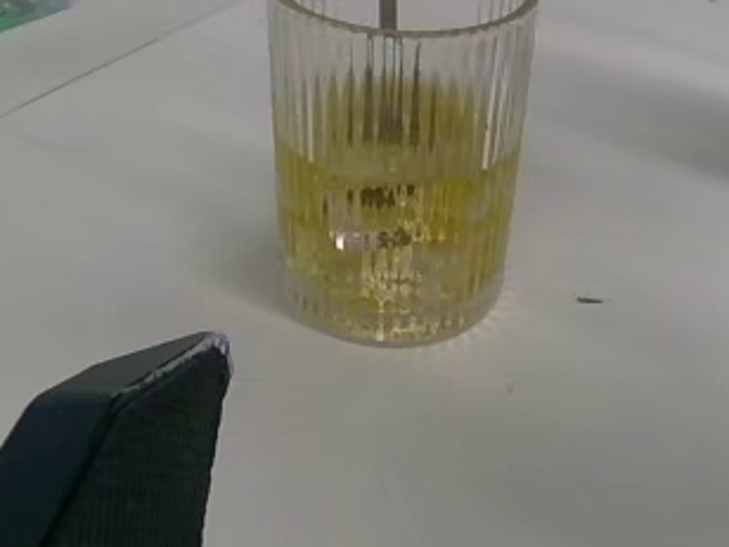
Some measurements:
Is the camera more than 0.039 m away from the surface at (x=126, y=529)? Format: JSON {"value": true}
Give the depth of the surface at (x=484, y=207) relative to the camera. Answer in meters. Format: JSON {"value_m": 0.247}
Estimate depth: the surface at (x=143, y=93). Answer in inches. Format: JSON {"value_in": 15.1}
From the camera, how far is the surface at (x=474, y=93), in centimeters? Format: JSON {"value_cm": 22.5}
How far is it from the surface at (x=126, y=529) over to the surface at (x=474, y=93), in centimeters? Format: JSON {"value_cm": 16.9}
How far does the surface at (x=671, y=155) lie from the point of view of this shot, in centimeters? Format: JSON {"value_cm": 34.8}
